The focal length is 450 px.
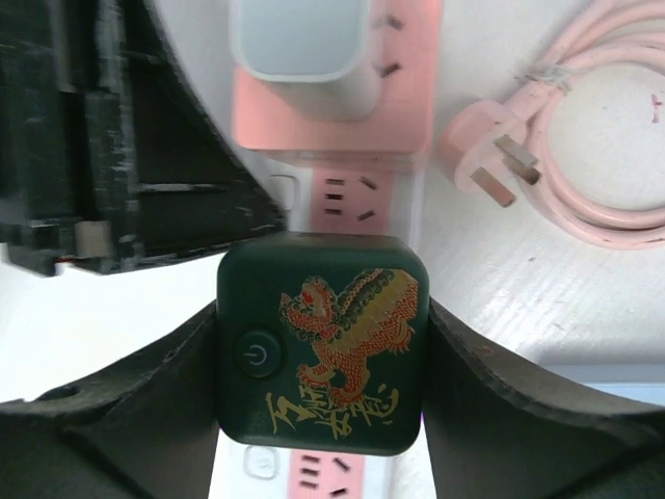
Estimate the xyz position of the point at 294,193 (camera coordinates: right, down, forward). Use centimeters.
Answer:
(-1.8, -2.6, 20.9)

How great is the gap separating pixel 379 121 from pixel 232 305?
2.45 inches

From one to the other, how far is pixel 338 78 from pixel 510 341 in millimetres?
158

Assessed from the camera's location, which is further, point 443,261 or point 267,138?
point 443,261

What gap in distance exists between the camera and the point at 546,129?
18.2 centimetres

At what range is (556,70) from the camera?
6.77 inches

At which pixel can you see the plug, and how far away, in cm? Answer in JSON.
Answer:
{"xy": [482, 142], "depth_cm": 16.9}

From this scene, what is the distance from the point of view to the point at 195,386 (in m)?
0.101

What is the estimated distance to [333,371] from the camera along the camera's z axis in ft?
0.369

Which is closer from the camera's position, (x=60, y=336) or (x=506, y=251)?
(x=506, y=251)

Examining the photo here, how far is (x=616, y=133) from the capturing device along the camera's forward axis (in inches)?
7.37

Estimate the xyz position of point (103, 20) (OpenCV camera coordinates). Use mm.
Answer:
(-60, -60, 115)

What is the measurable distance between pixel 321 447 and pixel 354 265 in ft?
0.159

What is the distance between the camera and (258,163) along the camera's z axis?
215 millimetres

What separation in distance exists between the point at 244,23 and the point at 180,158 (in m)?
0.065

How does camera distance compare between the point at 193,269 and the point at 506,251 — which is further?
the point at 193,269

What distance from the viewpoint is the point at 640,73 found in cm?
18.3

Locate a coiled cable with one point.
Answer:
(634,125)

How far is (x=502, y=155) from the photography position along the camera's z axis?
0.572ft
